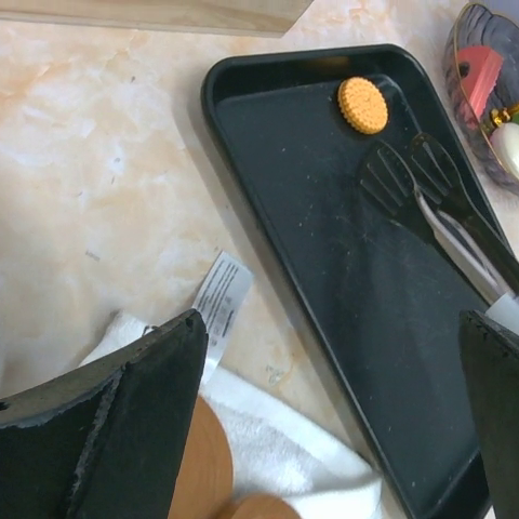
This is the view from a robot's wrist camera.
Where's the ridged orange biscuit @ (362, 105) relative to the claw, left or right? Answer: Right, no doubt.
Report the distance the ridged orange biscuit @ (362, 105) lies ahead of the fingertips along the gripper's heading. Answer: 25.4 cm more.
